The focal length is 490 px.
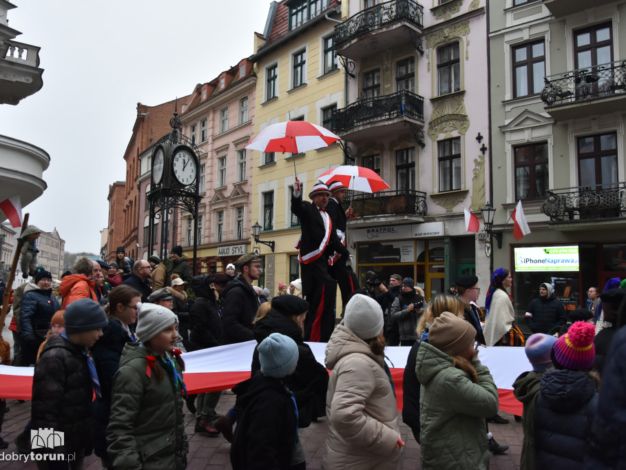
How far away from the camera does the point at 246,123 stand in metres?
30.5

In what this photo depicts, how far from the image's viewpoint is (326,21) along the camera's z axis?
25.2 metres

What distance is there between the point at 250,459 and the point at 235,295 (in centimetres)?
293

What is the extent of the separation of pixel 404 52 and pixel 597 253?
11.4 m

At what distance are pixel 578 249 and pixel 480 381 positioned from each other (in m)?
14.7

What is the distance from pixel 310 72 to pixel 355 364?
25.3 metres

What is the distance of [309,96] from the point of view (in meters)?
26.3

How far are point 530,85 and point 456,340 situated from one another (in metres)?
16.9

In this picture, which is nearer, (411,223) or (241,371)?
(241,371)

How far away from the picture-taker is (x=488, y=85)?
1827 cm

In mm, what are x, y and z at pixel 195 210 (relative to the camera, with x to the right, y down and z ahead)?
(-3115, -653, 13085)

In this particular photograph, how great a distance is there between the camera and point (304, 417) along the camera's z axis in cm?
333

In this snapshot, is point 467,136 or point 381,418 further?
point 467,136

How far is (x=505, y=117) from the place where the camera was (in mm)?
17808

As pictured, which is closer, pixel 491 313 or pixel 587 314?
pixel 587 314

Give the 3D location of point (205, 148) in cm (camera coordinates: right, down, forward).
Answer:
(-757, -610, 3465)

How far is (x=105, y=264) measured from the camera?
9455mm

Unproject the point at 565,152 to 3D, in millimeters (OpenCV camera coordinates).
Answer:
(8463, -2759, 16322)

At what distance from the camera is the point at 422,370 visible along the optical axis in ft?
10.4

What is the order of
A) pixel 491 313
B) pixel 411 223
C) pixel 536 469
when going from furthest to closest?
pixel 411 223 > pixel 491 313 > pixel 536 469

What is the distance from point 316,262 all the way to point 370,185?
17.5ft

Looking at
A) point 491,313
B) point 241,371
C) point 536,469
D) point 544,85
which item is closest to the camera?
point 536,469

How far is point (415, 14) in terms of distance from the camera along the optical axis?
2037 cm
